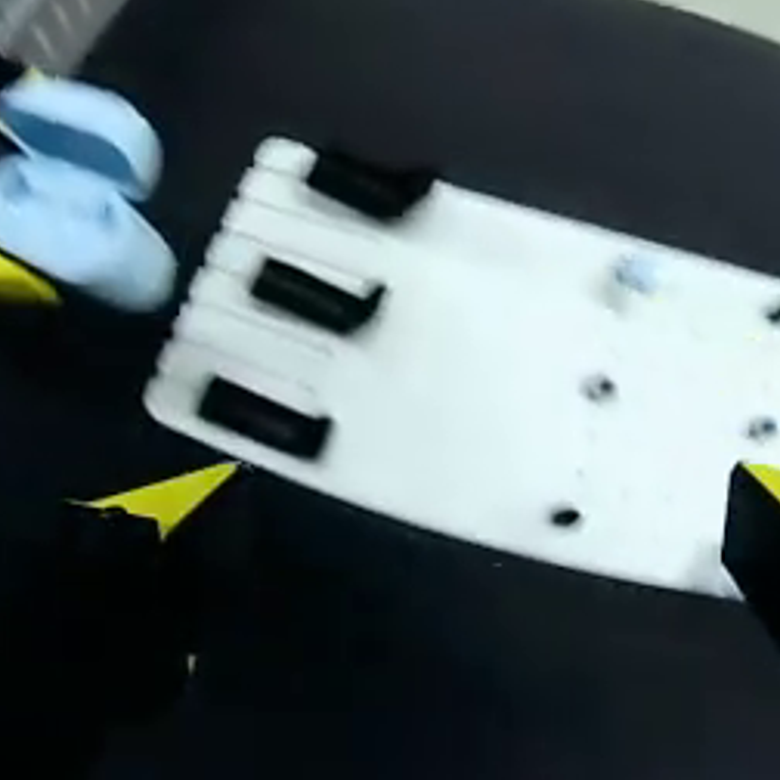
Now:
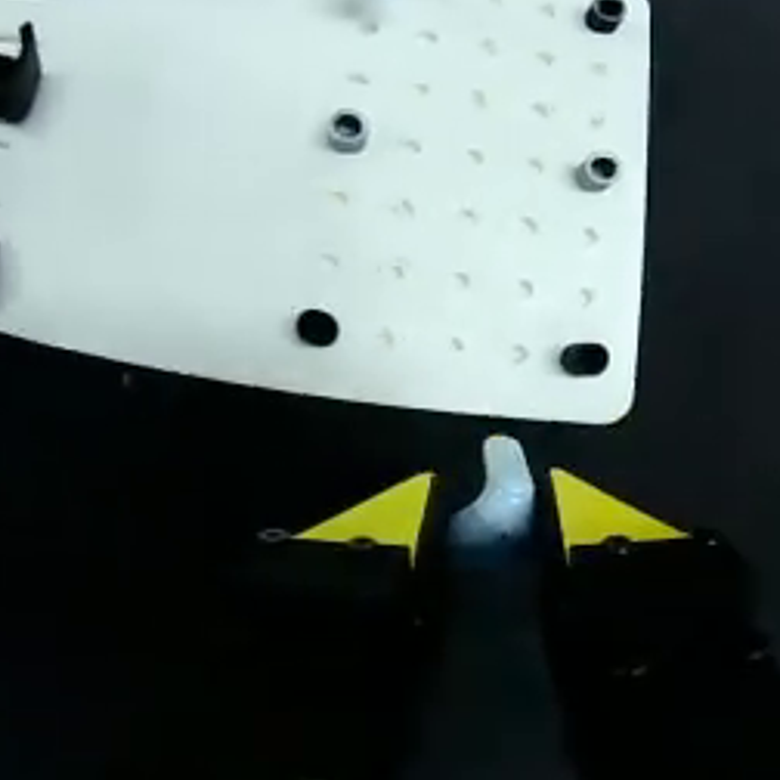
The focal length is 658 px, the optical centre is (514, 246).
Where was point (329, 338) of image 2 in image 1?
[574, 527]
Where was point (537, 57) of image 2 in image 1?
[730, 345]
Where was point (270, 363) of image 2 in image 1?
[531, 539]
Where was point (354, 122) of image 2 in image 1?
[609, 385]
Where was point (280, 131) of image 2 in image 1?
[552, 381]
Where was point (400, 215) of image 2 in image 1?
[630, 449]
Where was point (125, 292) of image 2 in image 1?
[430, 477]
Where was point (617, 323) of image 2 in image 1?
hidden
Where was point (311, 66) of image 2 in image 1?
[578, 337]
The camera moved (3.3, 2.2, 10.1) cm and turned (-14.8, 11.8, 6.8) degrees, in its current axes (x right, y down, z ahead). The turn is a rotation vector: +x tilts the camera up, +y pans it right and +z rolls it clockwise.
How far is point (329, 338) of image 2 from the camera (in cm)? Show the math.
Same point in image 1: (574, 527)
Lens distortion: too large to triangulate
Estimated depth ≈ 18.1 cm
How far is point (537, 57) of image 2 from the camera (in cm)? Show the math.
Same point in image 1: (730, 345)
Lens distortion: too large to triangulate
Estimated depth ≈ 22.0 cm
